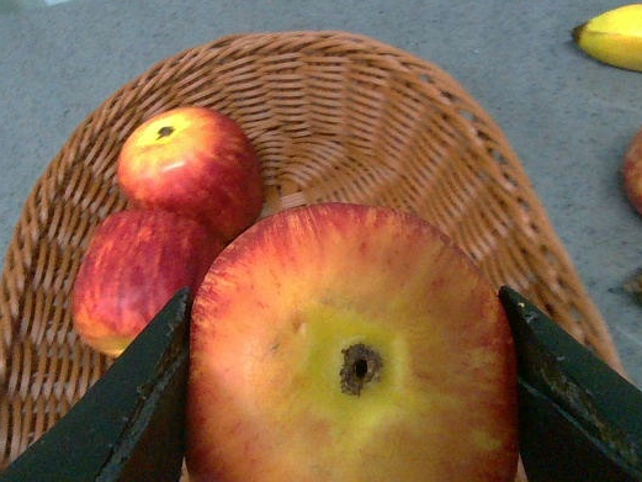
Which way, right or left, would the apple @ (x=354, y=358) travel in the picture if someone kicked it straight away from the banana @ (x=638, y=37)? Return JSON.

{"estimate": "left"}

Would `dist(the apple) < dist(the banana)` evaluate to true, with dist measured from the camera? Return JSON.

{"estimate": "yes"}

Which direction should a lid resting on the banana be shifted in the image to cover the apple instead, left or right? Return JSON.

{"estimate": "left"}

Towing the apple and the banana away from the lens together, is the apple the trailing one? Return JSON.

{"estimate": "yes"}

